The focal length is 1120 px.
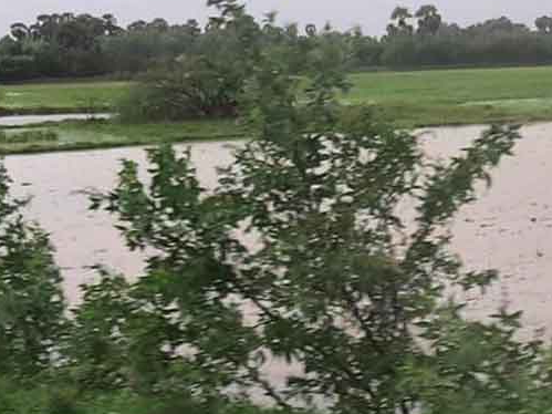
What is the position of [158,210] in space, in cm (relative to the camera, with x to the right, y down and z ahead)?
(-59, 2, 559)

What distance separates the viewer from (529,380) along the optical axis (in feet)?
13.0

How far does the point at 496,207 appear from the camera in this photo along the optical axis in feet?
55.0

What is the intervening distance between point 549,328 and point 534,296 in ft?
5.61

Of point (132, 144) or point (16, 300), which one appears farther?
point (132, 144)

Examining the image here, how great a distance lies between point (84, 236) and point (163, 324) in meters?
10.2

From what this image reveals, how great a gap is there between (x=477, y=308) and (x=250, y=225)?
419 centimetres

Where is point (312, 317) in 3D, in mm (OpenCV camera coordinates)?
(174, 524, 5300)

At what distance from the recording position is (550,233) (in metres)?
14.4

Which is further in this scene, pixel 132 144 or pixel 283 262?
pixel 132 144

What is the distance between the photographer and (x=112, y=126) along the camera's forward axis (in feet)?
133

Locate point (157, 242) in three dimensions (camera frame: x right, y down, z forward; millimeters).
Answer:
(-593, 180, 5603)

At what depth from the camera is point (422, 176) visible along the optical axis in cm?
579

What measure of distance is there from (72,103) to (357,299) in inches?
1961

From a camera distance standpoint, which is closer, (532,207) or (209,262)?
(209,262)

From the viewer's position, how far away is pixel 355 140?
5.66 metres

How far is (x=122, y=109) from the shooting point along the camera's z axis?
1675 inches

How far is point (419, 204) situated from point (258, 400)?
1.42 m

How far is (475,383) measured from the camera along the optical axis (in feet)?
13.2

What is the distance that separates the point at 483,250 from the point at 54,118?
35418 millimetres

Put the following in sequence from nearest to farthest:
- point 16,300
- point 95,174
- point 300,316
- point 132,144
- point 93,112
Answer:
point 300,316, point 16,300, point 95,174, point 132,144, point 93,112

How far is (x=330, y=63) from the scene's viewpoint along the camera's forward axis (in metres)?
5.58

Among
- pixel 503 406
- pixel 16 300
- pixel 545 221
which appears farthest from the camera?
pixel 545 221
